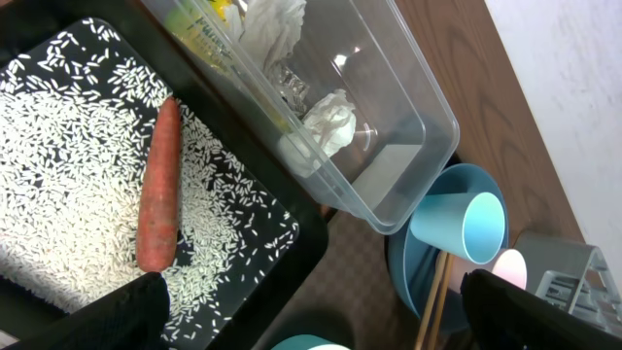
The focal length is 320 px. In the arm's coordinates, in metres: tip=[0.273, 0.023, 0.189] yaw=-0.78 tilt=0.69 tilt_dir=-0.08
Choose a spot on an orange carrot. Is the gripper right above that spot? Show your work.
Orange carrot: at (158, 223)
Where the gripper would land: (186, 208)
Offset right in the image ≈ -0.023 m
Offset up in the image ≈ -0.006 m
Image right, in the arm's axes = (cos(yaw), sin(yaw)) = (cos(-0.78), sin(-0.78)) = (0.711, -0.703)
Image up, in the arm's axes = (-sin(yaw), cos(yaw)) = (0.703, 0.711)
Move = offset right * image right + offset up * image up = -0.023 * (0.711, -0.703) + (-0.006) * (0.703, 0.711) = (-0.021, 0.012) m
Target = tip + move = (0.273, 0.023) + (-0.021, 0.012) = (0.252, 0.035) m
Length of the move = sqrt((-0.021)^2 + 0.012^2) = 0.024 m
Lined up (within 0.02 m)? 0.024 >= 0.02, so no
